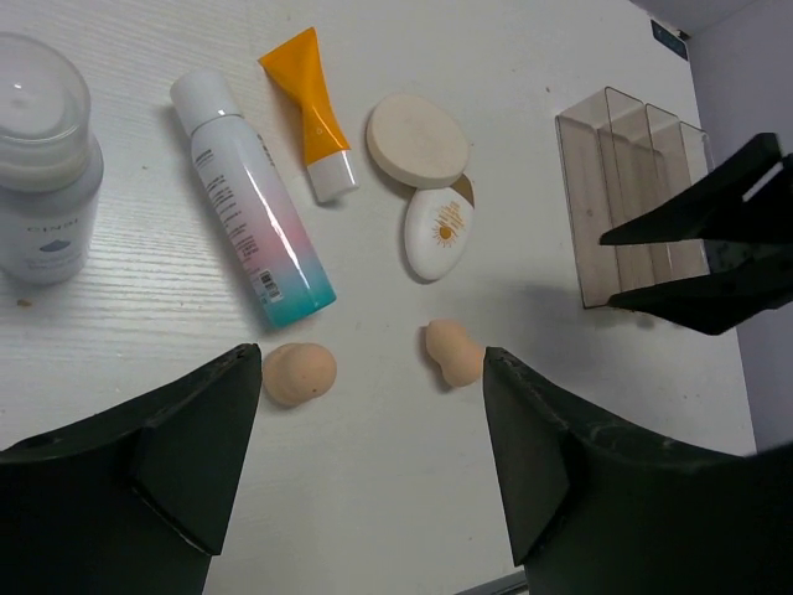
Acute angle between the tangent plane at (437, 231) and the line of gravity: 82 degrees
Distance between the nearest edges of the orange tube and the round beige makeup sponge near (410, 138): 4 cm
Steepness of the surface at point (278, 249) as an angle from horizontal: 11 degrees
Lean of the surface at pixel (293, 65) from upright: 34 degrees
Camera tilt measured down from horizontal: 54 degrees
